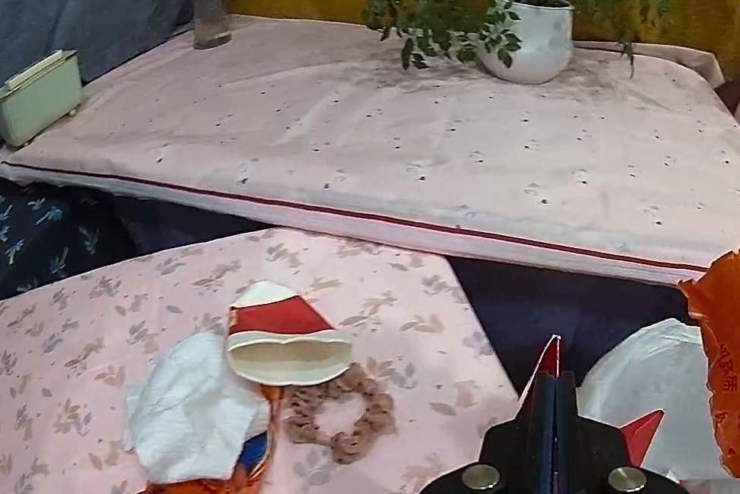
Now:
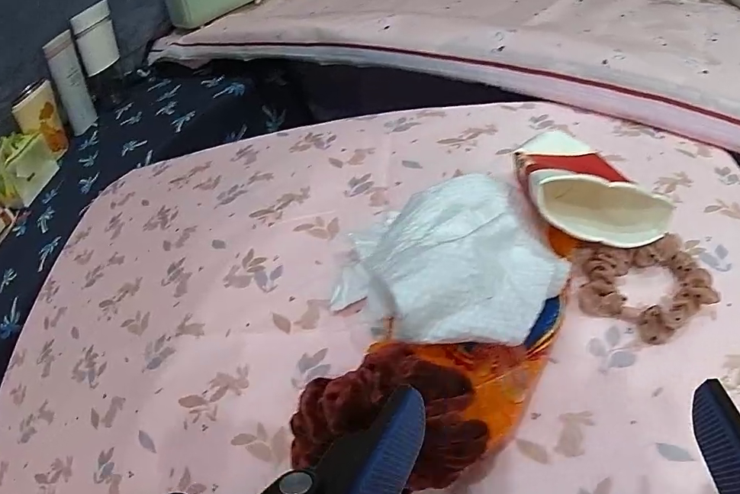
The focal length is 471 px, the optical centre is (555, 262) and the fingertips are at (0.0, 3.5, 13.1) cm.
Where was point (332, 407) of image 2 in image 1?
out of view
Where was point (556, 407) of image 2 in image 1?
out of view
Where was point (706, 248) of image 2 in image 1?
[396, 368]
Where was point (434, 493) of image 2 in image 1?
out of view
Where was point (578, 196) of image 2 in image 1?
[265, 351]
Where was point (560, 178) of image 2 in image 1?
[242, 344]
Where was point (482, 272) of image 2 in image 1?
[194, 429]
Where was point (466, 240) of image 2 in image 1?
[180, 406]
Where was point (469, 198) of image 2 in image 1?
[194, 359]
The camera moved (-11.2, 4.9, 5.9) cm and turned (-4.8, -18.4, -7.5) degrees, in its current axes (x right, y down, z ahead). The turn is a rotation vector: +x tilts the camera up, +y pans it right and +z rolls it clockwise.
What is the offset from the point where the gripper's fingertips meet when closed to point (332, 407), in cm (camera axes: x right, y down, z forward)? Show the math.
Same point in image 1: out of view, so can't triangulate
Depth ≈ 16.7 cm
Right of the camera ≈ -8.9 cm
Down from the camera ≈ 5.8 cm
Offset = (right, down, depth) - fingertips = (-8.9, 5.8, 16.7) - (0.0, 3.5, 13.1) = (-8.9, 2.3, 3.6) cm
Between the fingers? no
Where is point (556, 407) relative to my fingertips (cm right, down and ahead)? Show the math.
Same point in image 1: out of view, so can't triangulate
Depth ≈ 21.8 cm
Right of the camera ≈ 0.0 cm
Down from the camera ≈ 6.9 cm
Offset = (right, down, depth) - fingertips = (0.0, 6.9, 21.8) - (0.0, 3.5, 13.1) = (0.0, 3.4, 8.7) cm
Between the fingers? no
